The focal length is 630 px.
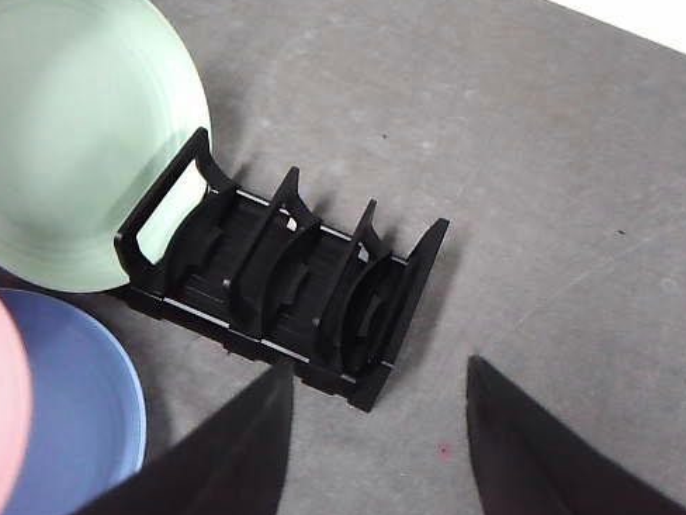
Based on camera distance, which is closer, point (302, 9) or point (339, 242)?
point (339, 242)

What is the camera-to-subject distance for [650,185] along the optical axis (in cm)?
58.2

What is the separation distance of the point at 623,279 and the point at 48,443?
43.7 cm

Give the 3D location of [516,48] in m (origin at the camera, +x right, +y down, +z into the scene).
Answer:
(0.184, -0.221, 0.654)

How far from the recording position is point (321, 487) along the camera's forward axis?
405 mm

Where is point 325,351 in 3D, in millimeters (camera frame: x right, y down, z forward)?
(-11, 62, 426)

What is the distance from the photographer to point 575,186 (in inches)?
22.31

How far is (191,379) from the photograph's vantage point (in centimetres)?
42.9

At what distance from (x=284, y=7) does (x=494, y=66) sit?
220mm

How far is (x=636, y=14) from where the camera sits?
0.687 meters

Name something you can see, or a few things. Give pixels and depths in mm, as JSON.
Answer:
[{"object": "dark grey table", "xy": [593, 173], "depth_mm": 578}, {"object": "black dish rack", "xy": [288, 279], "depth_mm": 460}, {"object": "green plate", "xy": [52, 116], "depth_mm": 401}]

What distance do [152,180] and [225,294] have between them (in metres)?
0.127

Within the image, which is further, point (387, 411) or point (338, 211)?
point (338, 211)

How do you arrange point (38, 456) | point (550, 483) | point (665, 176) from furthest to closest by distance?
1. point (665, 176)
2. point (38, 456)
3. point (550, 483)

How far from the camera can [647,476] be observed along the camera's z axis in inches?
17.23

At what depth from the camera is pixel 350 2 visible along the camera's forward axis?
65.2 cm

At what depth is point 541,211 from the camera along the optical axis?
0.546m

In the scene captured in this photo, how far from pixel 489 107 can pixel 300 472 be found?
380 millimetres
